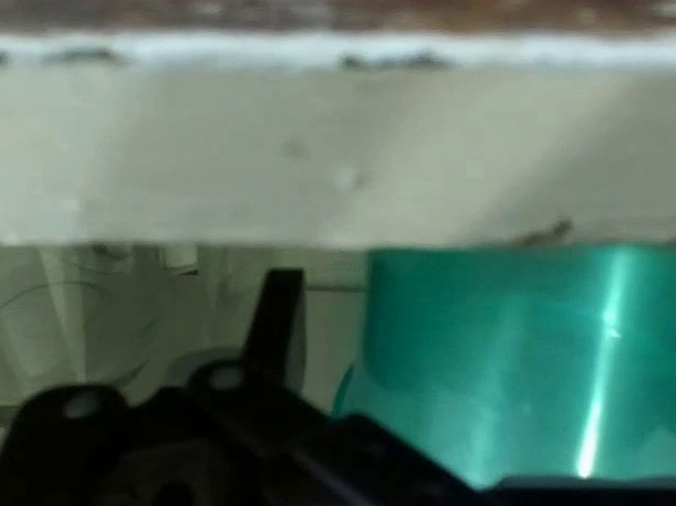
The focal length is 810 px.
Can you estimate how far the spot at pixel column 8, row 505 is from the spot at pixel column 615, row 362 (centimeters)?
9.1 centimeters
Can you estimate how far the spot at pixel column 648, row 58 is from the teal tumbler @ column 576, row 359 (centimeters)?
7.6 centimeters
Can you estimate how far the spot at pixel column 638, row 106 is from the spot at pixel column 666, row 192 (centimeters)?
1.0 centimeters
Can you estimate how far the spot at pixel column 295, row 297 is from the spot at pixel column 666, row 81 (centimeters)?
8.7 centimeters
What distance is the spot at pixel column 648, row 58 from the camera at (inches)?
2.6 inches
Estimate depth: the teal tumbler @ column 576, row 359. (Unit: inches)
5.3 inches
